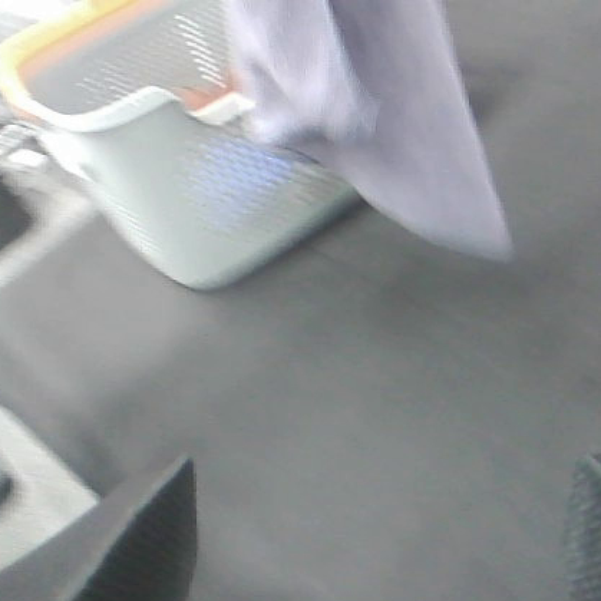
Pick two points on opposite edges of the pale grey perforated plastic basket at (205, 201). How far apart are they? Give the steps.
Real span: about 27.7 cm
Edge pixels: (104, 32), (262, 261)
Apparent span = sqrt((262 - 104)^2 + (261 - 32)^2) = 278 px
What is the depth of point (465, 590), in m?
0.423
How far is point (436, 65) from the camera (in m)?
0.369
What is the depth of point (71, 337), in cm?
68.0
